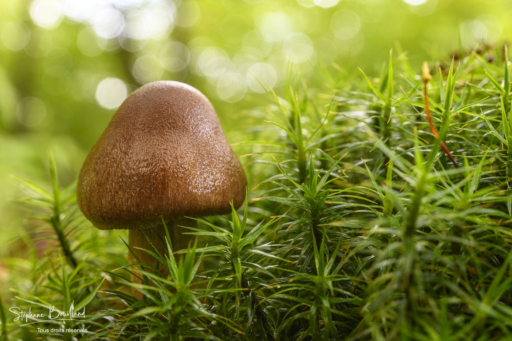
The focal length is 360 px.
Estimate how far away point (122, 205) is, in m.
0.07
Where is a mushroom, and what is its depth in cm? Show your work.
Location: (160, 168)
Endpoints: (113, 228), (209, 101)
Apparent size = √((209 - 113)² + (228 - 101)²) = 159 px
True size ≈ 3.5 cm
Depth = focal length × true size / apparent size = 360 × 3.5 / 159 = 7.9 cm
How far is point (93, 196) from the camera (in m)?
0.08
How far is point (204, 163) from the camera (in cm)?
7.7
